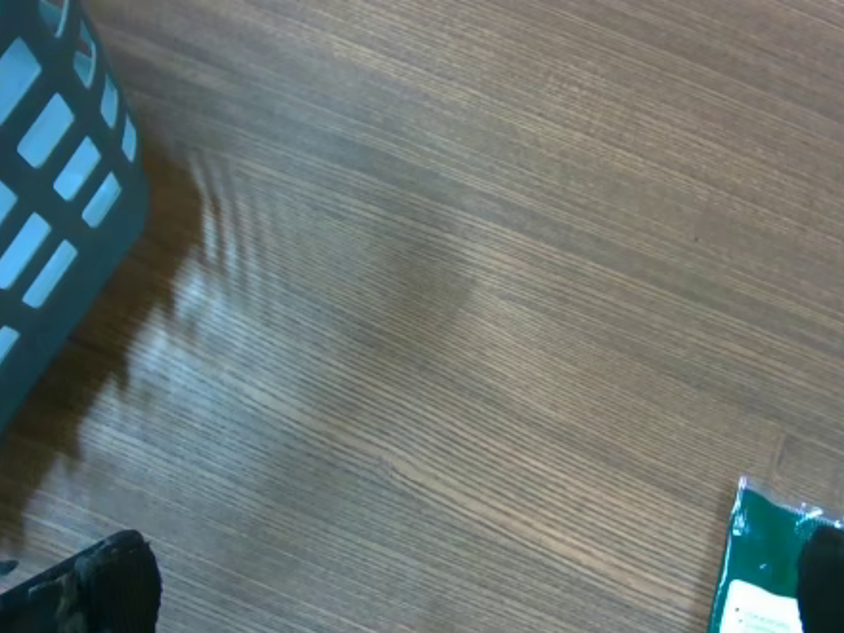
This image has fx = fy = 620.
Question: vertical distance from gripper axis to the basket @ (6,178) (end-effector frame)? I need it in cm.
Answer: 3.6 up

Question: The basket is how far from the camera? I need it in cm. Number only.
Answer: 18.5

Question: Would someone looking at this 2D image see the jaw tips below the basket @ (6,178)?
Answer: yes

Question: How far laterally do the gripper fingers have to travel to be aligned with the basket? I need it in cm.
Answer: 14.2 to the left

